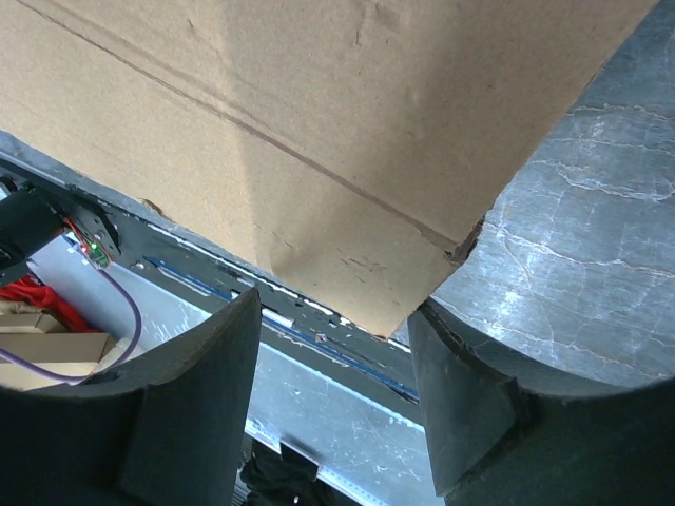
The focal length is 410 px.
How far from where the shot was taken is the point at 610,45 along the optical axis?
0.065 m

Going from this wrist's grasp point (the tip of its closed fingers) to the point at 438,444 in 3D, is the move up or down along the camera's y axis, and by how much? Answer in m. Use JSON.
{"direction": "down", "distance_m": 0.032}

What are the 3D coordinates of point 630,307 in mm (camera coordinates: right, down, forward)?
(137, 25, 191)

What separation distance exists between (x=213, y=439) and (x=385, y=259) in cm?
6.4

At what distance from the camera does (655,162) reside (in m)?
0.145

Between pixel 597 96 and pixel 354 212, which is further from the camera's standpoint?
pixel 597 96

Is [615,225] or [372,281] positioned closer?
[372,281]

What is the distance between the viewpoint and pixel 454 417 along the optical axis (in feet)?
0.297

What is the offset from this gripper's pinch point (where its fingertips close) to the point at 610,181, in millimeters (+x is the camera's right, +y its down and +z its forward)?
(107, -45, 8)

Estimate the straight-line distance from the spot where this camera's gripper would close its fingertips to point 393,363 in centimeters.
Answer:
20.5

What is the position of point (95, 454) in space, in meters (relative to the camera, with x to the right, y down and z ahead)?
(-0.032, 0.026, 0.053)

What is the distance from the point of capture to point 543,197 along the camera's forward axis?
0.176 meters

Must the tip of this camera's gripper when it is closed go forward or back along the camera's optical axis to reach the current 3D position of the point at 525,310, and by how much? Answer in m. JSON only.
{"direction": "forward", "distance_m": 0.076}

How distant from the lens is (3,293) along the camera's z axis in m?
0.777

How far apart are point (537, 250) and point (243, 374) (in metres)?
0.148

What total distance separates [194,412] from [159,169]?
0.262 feet

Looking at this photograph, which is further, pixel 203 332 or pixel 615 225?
pixel 615 225

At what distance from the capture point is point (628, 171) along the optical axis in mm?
152

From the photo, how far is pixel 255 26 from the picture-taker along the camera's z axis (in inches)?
3.35

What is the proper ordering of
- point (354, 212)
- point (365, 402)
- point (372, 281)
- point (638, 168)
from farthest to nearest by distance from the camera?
point (365, 402), point (638, 168), point (372, 281), point (354, 212)

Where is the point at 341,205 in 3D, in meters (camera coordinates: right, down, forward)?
(0.001, -0.013, 0.107)

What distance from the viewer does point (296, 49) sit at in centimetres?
8.4

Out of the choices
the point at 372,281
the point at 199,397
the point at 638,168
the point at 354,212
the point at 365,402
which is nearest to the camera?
the point at 199,397

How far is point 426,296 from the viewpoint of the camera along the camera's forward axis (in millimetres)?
124

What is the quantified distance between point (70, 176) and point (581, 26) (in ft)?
1.523

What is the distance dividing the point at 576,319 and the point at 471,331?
0.142 m

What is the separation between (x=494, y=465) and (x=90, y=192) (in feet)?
1.473
